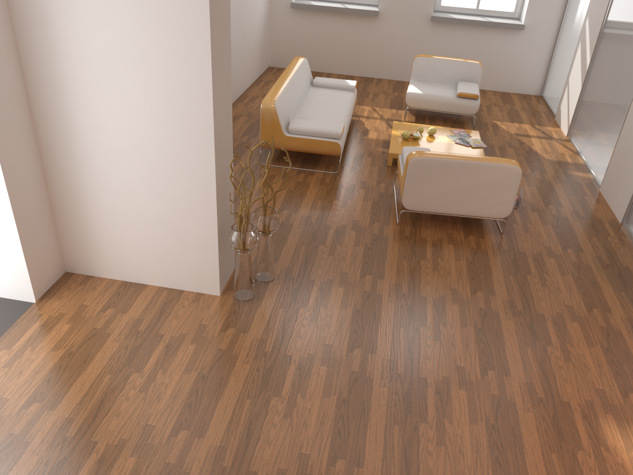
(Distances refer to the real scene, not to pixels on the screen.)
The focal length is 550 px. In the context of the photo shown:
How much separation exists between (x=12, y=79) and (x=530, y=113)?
658 centimetres

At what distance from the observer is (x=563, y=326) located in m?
3.66

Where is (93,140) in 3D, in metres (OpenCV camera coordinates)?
(-1.33, -0.58, 3.27)

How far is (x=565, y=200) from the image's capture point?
210 inches

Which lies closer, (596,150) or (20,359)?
(20,359)

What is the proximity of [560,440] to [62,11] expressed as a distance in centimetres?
346

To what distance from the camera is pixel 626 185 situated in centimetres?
497

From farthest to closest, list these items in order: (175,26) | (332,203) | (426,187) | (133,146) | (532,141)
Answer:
(532,141)
(332,203)
(426,187)
(133,146)
(175,26)

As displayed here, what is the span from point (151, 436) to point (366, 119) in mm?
5151

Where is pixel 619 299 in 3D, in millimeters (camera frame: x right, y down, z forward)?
(2197, 450, 3973)

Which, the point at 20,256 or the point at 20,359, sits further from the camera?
the point at 20,256

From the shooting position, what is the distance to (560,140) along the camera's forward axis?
6754 mm

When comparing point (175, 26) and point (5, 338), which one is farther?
point (5, 338)

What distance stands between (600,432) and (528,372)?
1.61 feet

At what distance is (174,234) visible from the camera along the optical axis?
11.5 feet

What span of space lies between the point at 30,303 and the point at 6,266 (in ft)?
4.60

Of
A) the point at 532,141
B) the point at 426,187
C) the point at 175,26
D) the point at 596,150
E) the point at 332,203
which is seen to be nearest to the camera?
the point at 175,26

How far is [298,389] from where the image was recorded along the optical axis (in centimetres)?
305

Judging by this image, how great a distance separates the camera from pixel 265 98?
5354 mm

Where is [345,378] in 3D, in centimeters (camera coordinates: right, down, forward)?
(16, 81, 314)

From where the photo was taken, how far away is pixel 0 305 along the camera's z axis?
14.1 feet

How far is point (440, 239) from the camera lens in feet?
14.9

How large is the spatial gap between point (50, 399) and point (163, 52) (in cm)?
193
